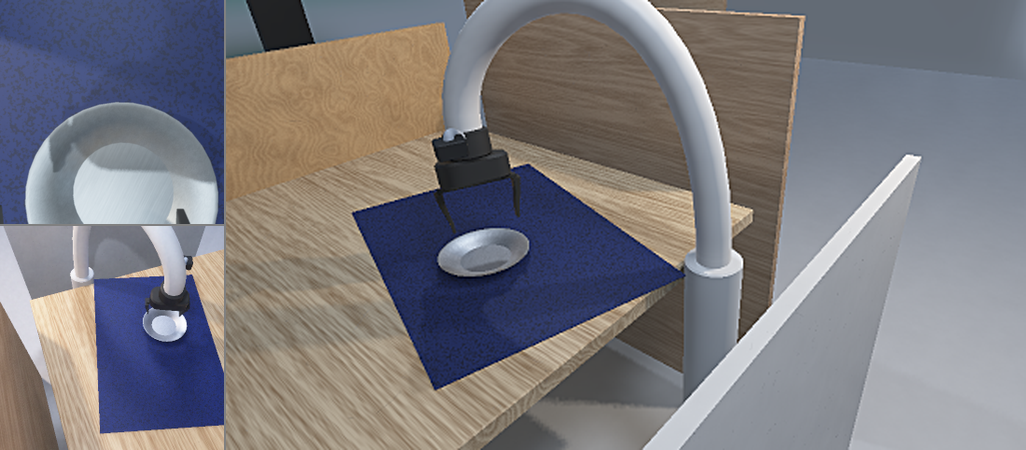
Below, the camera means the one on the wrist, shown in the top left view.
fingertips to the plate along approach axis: 2.6 in
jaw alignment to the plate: 0.4 in right, 0.1 in up
